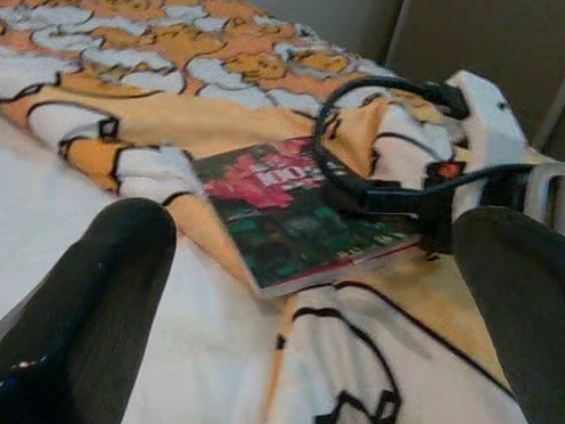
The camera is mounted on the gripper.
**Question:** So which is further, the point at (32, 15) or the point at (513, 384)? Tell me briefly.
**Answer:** I'd go with the point at (32, 15).

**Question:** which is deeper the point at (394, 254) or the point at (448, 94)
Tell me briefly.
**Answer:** It would be the point at (394, 254).

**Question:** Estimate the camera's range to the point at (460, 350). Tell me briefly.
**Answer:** Somewhere near 28.5 cm.

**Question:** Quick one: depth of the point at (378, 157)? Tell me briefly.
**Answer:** Looks like 42.7 cm.

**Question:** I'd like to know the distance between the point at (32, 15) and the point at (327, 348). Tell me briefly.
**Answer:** Just about 78.3 cm.

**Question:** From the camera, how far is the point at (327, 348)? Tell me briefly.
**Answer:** The camera is 28.9 cm from the point at (327, 348).

